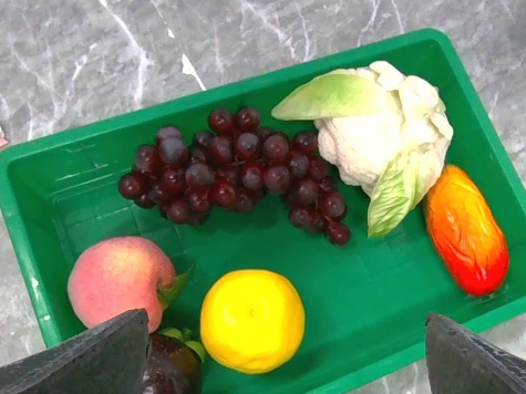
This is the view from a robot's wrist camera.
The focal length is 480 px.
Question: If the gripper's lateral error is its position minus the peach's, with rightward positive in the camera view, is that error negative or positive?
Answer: Positive

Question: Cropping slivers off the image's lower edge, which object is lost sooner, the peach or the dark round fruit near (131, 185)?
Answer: The peach

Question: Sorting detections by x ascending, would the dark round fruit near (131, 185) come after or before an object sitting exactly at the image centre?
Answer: Before

